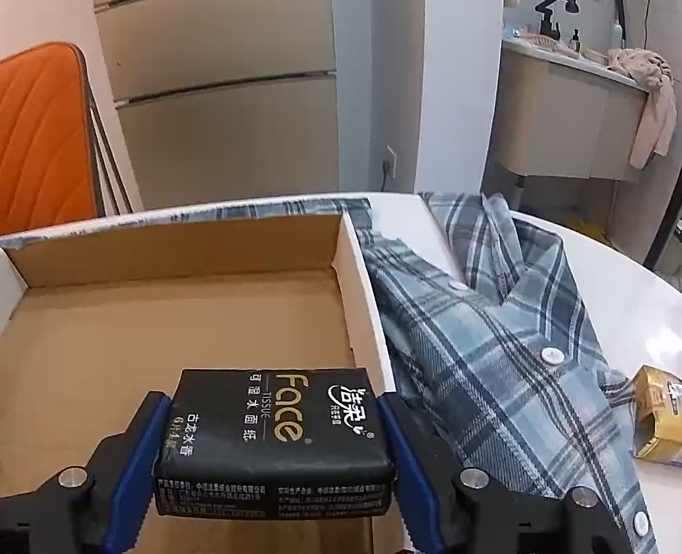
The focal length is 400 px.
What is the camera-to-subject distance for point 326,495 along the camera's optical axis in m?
0.09

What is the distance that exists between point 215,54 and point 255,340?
0.78 meters

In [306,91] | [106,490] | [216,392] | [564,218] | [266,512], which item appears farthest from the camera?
[564,218]

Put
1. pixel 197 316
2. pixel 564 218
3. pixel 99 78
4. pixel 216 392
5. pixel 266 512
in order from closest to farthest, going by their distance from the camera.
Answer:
pixel 266 512 < pixel 216 392 < pixel 197 316 < pixel 99 78 < pixel 564 218

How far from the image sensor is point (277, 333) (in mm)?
215

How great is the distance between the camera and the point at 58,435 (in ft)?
0.50

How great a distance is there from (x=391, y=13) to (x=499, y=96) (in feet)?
1.40

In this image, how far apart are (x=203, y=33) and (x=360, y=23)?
2.401ft

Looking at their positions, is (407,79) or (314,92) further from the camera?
(407,79)

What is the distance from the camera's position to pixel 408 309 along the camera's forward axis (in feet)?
0.64

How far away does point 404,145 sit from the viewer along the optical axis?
117.5 centimetres

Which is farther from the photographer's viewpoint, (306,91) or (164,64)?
(306,91)

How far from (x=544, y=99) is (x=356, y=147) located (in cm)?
76.0

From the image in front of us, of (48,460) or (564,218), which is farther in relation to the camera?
(564,218)

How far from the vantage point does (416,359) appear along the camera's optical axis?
7.01 inches

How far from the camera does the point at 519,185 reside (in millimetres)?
1634

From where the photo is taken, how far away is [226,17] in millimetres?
698

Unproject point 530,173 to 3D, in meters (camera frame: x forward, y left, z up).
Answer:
(1.210, -0.650, 0.347)

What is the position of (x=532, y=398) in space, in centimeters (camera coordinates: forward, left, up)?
(15.9, -8.7, -5.2)

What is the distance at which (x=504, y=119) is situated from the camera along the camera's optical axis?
1163mm

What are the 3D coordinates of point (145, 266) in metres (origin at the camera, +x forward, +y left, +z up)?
(0.234, 0.124, 0.007)

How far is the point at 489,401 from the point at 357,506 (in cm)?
8.6

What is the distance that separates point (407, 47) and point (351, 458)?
1.15 meters
